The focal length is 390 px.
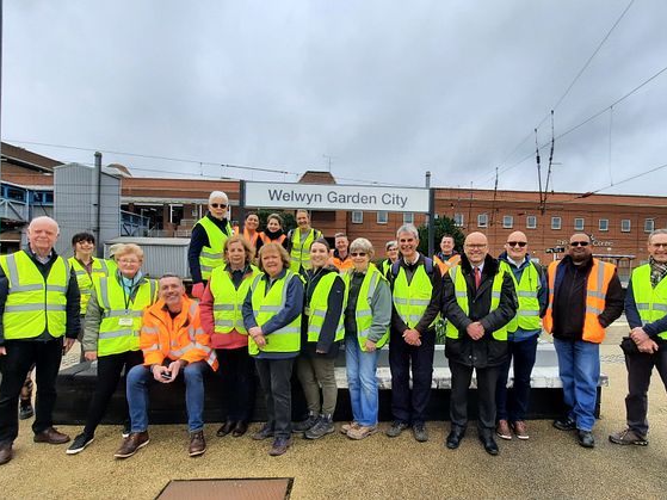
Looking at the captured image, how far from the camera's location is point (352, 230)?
4198 centimetres

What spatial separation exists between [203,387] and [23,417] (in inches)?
86.0

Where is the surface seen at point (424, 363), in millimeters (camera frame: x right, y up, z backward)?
(888, -1100, -3734)

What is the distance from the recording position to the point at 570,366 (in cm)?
380

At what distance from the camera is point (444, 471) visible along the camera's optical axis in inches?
124

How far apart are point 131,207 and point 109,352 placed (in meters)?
43.1

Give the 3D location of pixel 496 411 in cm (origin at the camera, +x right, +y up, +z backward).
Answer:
(167, -165, -386)

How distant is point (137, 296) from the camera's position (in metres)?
3.81

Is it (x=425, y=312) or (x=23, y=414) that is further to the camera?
(x=23, y=414)

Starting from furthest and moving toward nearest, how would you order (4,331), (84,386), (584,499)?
1. (84,386)
2. (4,331)
3. (584,499)

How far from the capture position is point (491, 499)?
109 inches

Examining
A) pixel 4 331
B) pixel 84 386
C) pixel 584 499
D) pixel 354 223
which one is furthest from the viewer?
pixel 354 223

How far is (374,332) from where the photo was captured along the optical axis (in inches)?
144

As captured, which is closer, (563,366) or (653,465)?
(653,465)

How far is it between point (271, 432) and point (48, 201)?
4167 centimetres

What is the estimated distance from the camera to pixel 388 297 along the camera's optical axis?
374 centimetres

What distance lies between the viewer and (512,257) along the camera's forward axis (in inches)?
151

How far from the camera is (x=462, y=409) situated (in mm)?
3631

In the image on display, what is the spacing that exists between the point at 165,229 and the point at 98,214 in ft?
124

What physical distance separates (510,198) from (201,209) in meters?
34.8

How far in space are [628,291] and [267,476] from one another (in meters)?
3.61

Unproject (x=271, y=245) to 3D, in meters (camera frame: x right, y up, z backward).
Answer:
(-0.56, 0.04, -3.67)

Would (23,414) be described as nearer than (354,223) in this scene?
Yes
